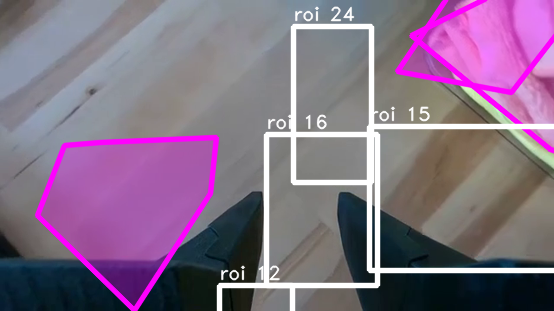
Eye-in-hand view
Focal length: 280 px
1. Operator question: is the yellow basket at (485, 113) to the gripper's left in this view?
nope
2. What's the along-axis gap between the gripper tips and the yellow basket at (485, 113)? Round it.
12 centimetres
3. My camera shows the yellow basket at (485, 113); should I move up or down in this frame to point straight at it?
up
